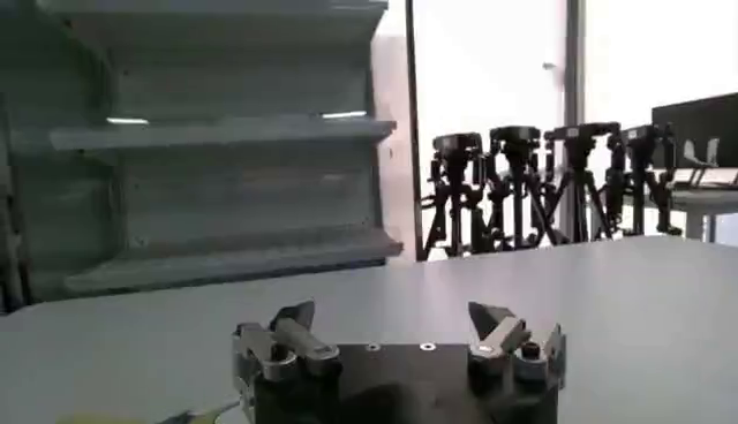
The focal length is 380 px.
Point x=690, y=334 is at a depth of 0.37 m.
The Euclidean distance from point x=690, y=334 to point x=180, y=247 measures 1.31 m.
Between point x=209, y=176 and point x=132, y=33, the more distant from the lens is point x=209, y=176.
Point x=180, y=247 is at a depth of 1.27 m.
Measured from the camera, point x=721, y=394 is 0.28 m away.
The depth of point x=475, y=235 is 1.22 m.
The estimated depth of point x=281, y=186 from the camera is 1.41 m.
